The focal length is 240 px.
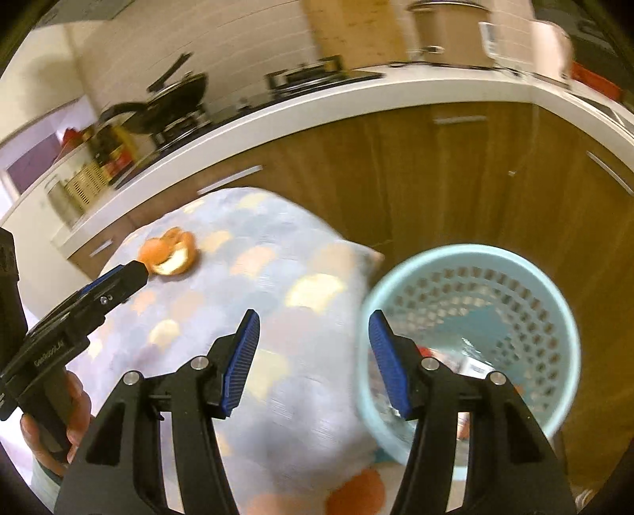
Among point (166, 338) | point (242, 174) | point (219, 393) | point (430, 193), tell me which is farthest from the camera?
point (430, 193)

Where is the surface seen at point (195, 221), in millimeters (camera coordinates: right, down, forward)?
(-211, -63, 389)

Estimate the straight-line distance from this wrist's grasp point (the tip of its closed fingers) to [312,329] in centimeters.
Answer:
8.2

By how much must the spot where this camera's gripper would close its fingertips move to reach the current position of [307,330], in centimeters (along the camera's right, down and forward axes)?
(-0.8, 2.7, 7.7)

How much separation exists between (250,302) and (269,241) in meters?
0.086

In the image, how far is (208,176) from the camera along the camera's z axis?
0.436 meters

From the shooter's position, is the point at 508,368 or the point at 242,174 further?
the point at 242,174

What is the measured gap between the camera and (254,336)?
0.110 m

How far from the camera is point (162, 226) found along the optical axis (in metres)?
0.419

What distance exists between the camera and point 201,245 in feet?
1.106

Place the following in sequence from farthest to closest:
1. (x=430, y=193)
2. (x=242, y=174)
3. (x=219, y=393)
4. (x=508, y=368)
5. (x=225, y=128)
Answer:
(x=430, y=193)
(x=242, y=174)
(x=225, y=128)
(x=508, y=368)
(x=219, y=393)

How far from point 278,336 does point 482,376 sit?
31.1 cm

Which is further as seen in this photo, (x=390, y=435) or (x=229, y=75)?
(x=229, y=75)

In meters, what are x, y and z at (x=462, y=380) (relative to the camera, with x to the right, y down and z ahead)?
(0.051, 0.043, 0.067)

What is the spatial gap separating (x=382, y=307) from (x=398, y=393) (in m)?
0.196

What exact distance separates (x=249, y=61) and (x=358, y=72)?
1.639 ft

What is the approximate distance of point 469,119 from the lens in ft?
1.241

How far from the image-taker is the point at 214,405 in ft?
0.198

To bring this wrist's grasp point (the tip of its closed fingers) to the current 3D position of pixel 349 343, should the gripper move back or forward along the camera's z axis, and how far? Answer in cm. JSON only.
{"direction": "forward", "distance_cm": 6.4}

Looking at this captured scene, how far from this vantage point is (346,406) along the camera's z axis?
160 mm

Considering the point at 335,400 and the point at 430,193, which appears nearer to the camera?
the point at 335,400

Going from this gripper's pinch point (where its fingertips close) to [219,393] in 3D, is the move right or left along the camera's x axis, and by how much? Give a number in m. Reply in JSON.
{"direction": "left", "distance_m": 0.032}

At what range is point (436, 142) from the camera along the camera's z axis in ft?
1.402

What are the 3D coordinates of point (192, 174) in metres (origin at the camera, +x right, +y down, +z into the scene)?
(-0.243, -0.164, 0.417)

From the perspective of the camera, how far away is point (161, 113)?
1.533 ft

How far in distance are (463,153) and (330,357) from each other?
52.0 cm

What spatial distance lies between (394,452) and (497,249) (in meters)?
0.260
